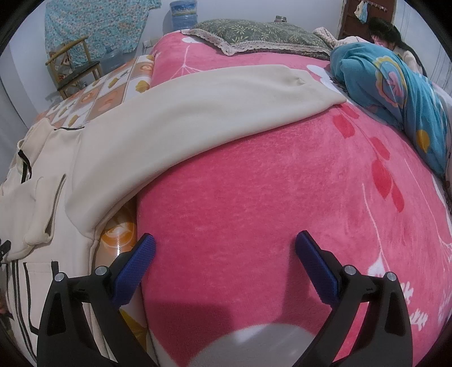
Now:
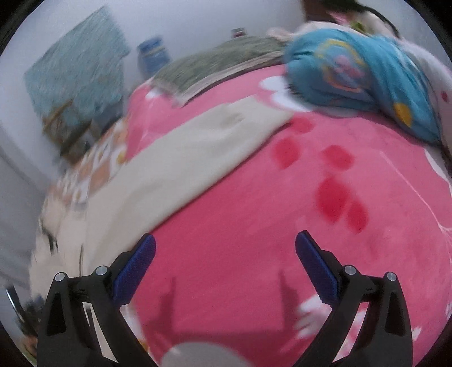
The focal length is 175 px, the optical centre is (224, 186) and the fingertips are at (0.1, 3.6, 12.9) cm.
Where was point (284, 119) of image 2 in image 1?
[340, 99]
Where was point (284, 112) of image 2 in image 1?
[338, 94]
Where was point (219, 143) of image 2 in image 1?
[282, 94]
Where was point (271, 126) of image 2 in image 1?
[331, 99]
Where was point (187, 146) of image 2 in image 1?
[245, 85]
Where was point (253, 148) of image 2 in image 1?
[317, 110]
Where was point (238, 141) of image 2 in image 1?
[304, 99]
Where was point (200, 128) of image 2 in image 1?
[259, 76]
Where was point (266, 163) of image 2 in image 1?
[331, 127]
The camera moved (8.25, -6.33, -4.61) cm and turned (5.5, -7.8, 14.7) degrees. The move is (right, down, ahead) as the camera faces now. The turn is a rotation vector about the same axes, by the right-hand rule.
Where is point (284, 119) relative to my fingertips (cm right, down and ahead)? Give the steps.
In image 1: (340, 99)
Lens distortion: too large to triangulate
Estimated depth ≈ 25.1 cm
Right of the camera ≈ 9.6 cm
Down from the camera ≈ -10.6 cm
From the fingertips = (right, down, depth) - fingertips = (9.6, -10.6, 25.1) - (0.1, 3.6, 12.9) = (9.5, -14.2, 12.2) cm
Is that point where the fingertips would close? no
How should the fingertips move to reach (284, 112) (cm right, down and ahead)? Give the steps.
In image 1: (338, 94)
Lens distortion: too large to triangulate
Estimated depth ≈ 25.7 cm
Right of the camera ≈ 9.9 cm
Down from the camera ≈ -12.1 cm
From the fingertips = (right, down, depth) - fingertips = (9.9, -12.1, 25.7) - (0.1, 3.6, 12.9) = (9.8, -15.7, 12.8) cm
Is that point where the fingertips would close? no
